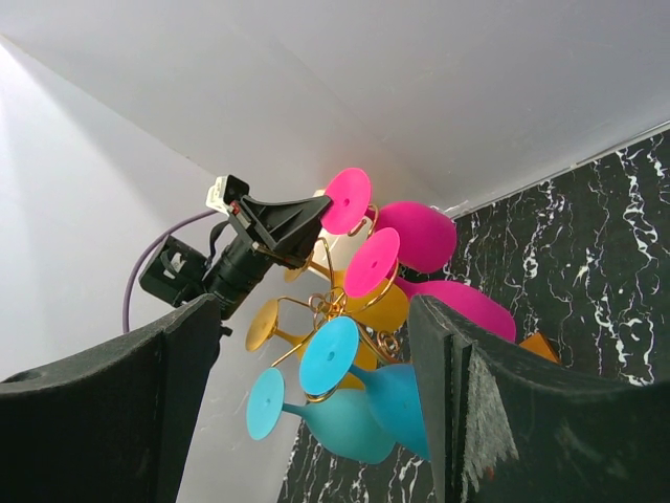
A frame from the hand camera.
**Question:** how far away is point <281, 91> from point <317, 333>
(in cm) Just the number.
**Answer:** 56.0

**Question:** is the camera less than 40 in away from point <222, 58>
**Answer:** Yes.

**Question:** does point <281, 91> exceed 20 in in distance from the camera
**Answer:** Yes.

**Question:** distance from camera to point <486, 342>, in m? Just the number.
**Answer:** 0.096

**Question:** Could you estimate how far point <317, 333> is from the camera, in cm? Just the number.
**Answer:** 39.9

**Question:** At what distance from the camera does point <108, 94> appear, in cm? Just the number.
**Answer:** 91.6

